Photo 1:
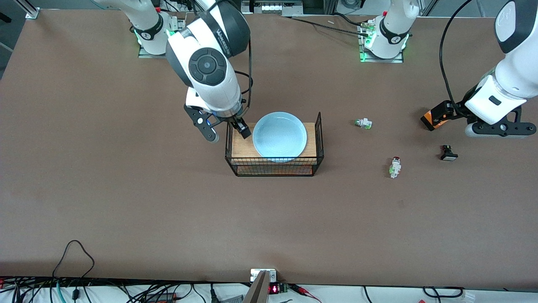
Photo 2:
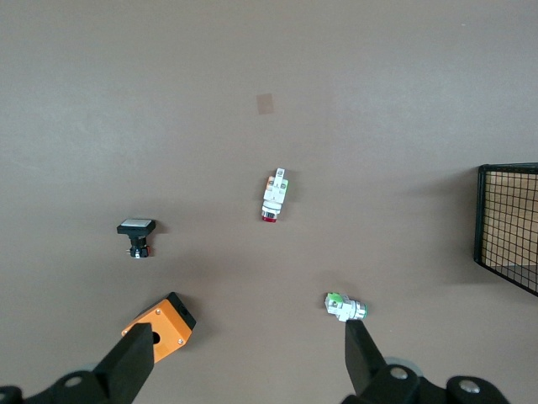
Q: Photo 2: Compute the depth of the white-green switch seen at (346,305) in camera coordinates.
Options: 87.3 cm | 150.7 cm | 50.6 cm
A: 50.6 cm
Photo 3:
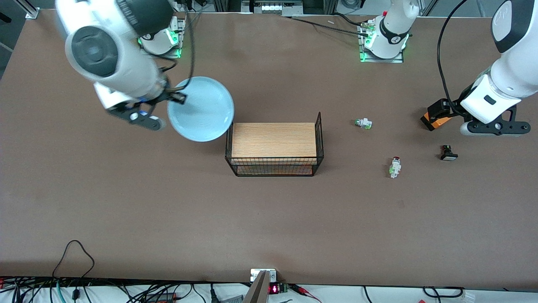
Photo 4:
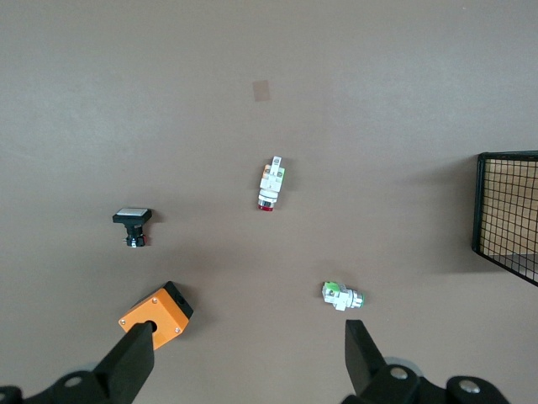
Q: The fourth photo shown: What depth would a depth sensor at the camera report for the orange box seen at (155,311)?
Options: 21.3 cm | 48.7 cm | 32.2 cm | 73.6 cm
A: 48.7 cm
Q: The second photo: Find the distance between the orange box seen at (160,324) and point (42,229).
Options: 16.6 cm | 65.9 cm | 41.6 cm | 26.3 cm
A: 26.3 cm
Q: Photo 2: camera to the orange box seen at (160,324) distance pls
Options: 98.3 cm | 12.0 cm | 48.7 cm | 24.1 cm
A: 48.7 cm
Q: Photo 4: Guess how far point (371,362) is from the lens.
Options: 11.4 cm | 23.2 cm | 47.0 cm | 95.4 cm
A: 11.4 cm
